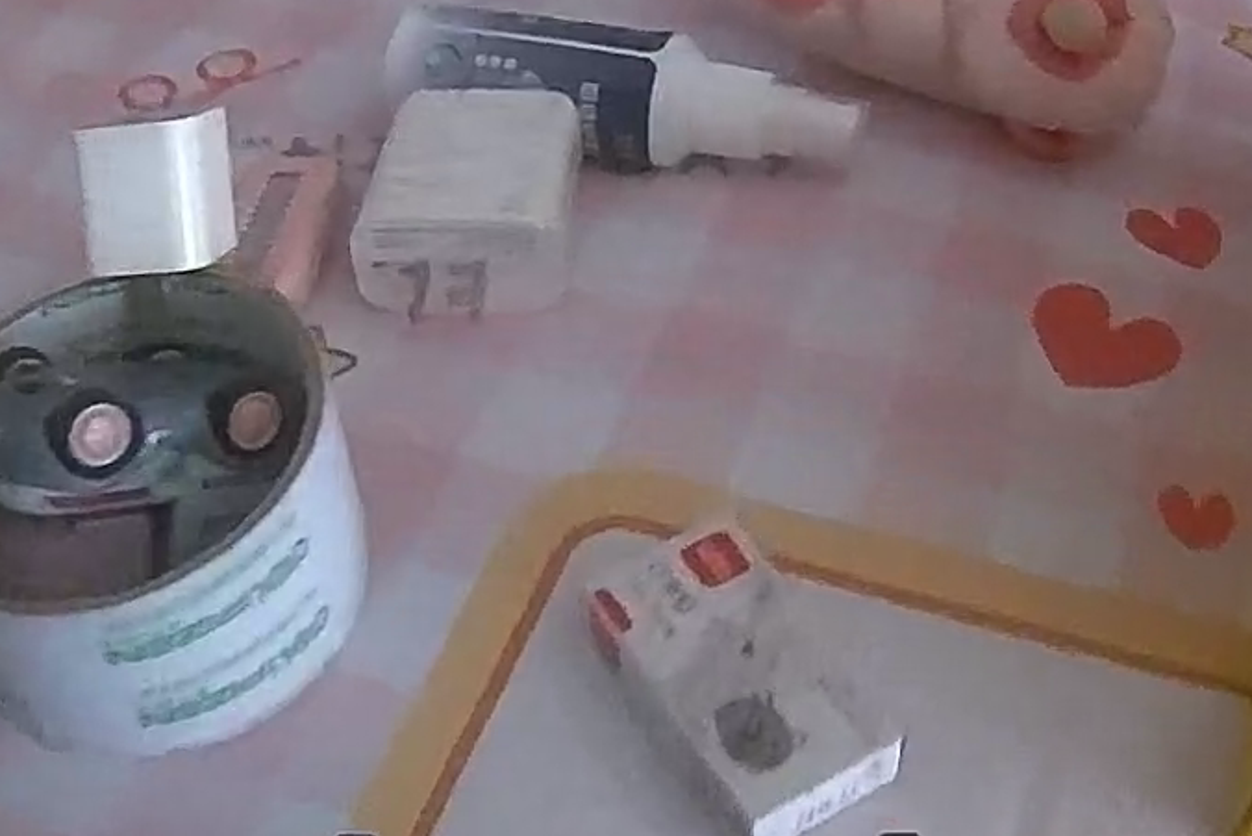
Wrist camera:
[request] Someone told to hand over the left one of the small red-and-white packet at x=741, y=684 and the white charger at x=473, y=202, as seen in this photo, gives the small red-and-white packet at x=741, y=684. Was that wrong?
[reply] yes
[request] Scanning the image from left to right, is the white charger at x=473, y=202 passed before the small red-and-white packet at x=741, y=684?
[reply] yes
[request] If detections are sorted by top-left-origin y in descending order, which comes first, the white charger at x=473, y=202 or the small red-and-white packet at x=741, y=684?
[reply] the small red-and-white packet
